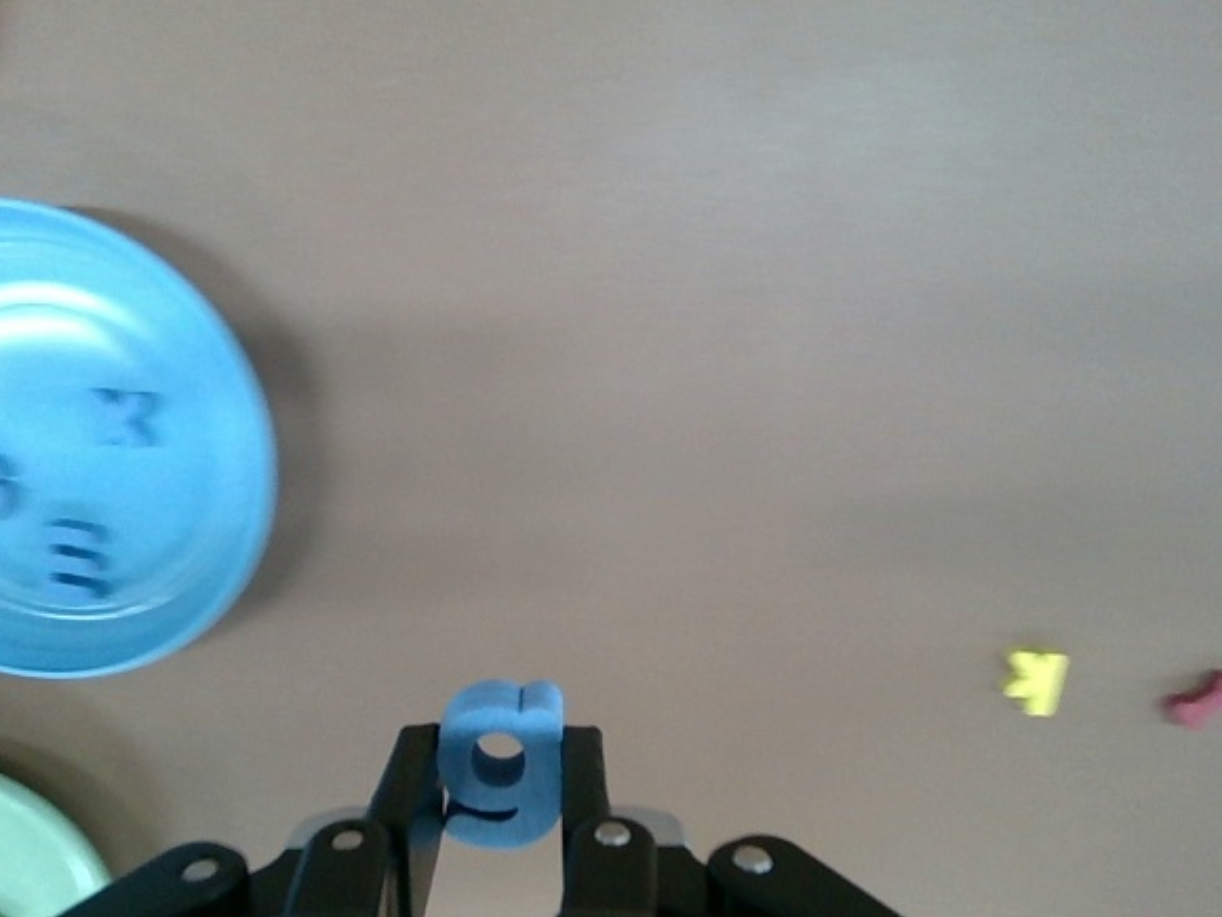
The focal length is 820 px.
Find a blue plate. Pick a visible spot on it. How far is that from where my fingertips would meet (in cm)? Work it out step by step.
Where the fingertips would meet: at (498, 770), depth ≈ 16.4 cm
Blue plate: at (76, 454), depth ≈ 34.5 cm
Ahead = object depth − fingertip depth = 34.5 − 16.4 = 18.1 cm
Right of the fingertips ≈ -19.2 cm
Down from the fingertips ≈ -6.8 cm
Total distance = √(ahead² + right² + down²) = √(18.1² + (-19.2)² + (-6.8)²) = 27.2 cm
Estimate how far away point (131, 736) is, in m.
0.39
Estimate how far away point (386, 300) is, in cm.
33.6
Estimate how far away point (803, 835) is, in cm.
41.3
